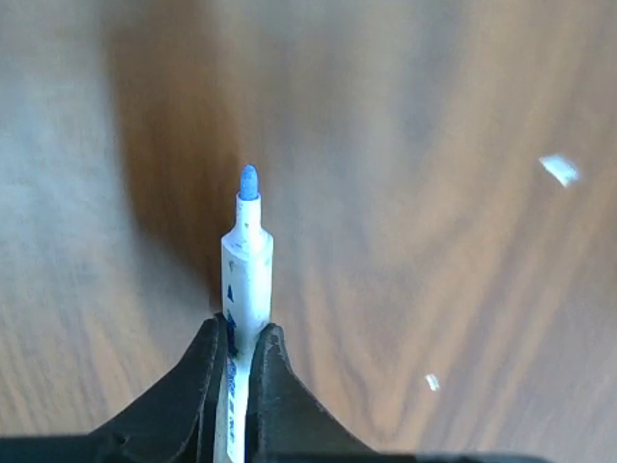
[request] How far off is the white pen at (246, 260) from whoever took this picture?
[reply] Close to 124 mm.
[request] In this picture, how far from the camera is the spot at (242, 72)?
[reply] 121 mm or so.
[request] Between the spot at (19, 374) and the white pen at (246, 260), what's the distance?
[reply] The distance is about 85 mm.
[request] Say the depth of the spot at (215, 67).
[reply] It's 119 mm away.
